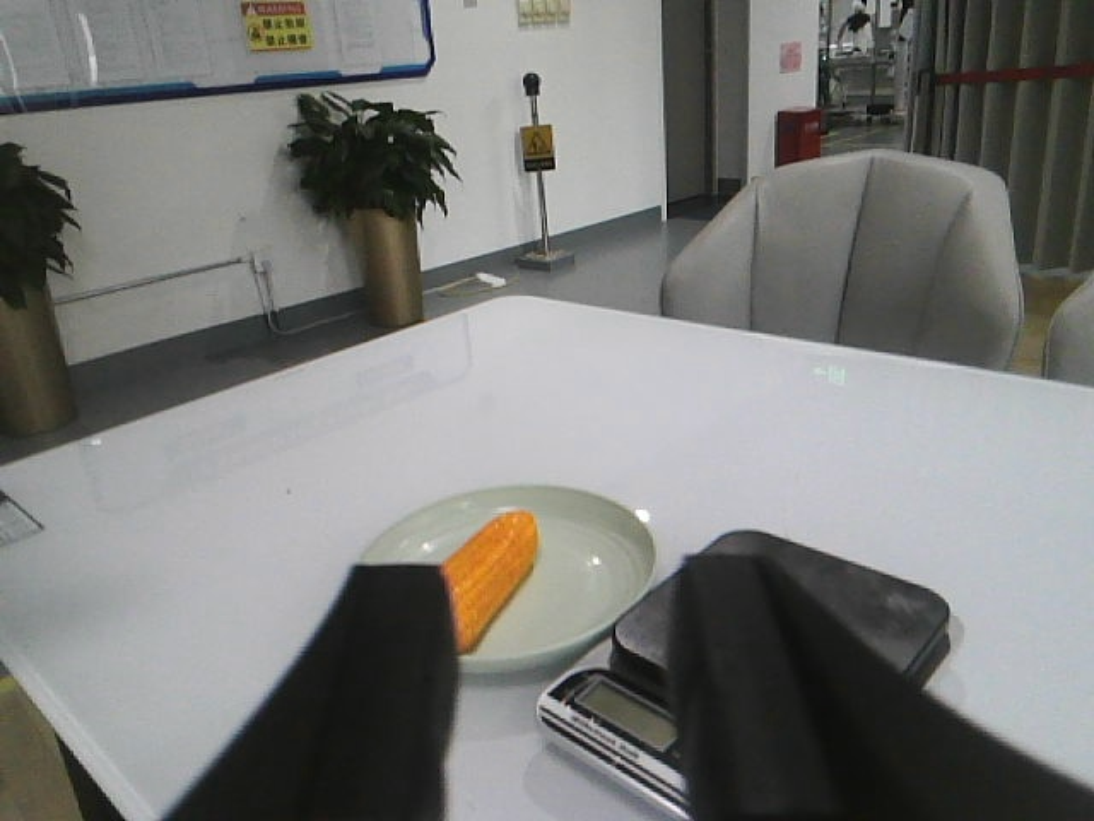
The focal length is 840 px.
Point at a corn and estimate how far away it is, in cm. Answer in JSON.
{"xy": [488, 568], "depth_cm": 50.8}
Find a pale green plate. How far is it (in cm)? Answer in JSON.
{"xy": [599, 556], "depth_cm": 56.8}
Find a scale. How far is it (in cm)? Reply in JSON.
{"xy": [605, 714], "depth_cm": 41.5}
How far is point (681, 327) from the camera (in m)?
1.06
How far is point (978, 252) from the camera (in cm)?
103.9
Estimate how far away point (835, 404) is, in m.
0.80
